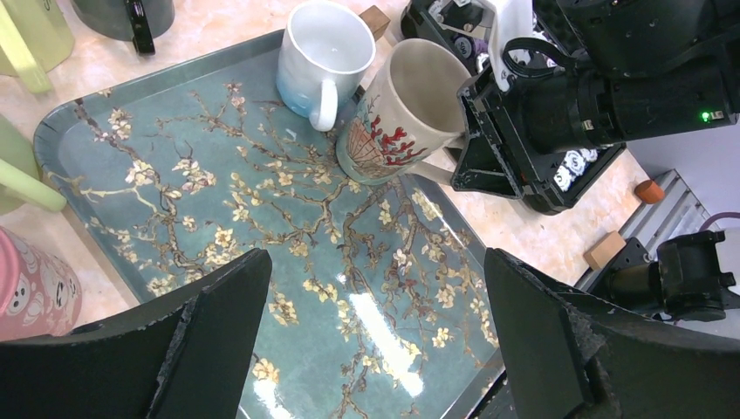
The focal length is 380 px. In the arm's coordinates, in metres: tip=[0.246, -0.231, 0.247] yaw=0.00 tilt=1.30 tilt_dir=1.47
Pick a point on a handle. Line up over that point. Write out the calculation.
Handle: pixel (322, 117)
Going straight down, the gripper lands at: (287, 323)
Gap right in the image ~ 0.002 m
Gap up in the image ~ 0.172 m
Image right, in the arm's axes = (cos(yaw), sin(yaw)) = (cos(0.00), sin(0.00)) = (1.000, 0.000)
Image up, in the arm's axes = (-sin(yaw), cos(yaw)) = (0.000, 1.000)
Move = gap right * image right + gap up * image up = 0.002 * (1.000, 0.000) + 0.172 * (0.000, 1.000) = (0.002, 0.172) m
New position = tip + move = (0.246, -0.231) + (0.002, 0.172) = (0.248, -0.059) m
Length of the move = sqrt(0.002**2 + 0.172**2) = 0.172 m
Lined up before moving (within 0.02 m)? 0.172 >= 0.02, so no
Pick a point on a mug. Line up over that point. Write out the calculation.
Mug: pixel (327, 50)
Going straight down, the gripper lands at: (287, 323)
Gap right in the image ~ 0.008 m
Gap up in the image ~ 0.286 m
Image right, in the arm's axes = (cos(yaw), sin(yaw)) = (cos(0.00), sin(0.00)) = (1.000, 0.000)
Image up, in the arm's axes = (-sin(yaw), cos(yaw)) = (0.000, 1.000)
Move = gap right * image right + gap up * image up = 0.008 * (1.000, 0.000) + 0.286 * (0.000, 1.000) = (0.008, 0.286) m
New position = tip + move = (0.246, -0.231) + (0.008, 0.286) = (0.254, 0.055) m
Length of the move = sqrt(0.008**2 + 0.286**2) = 0.286 m
Lined up before moving (within 0.02 m)? 0.286 >= 0.02, so no
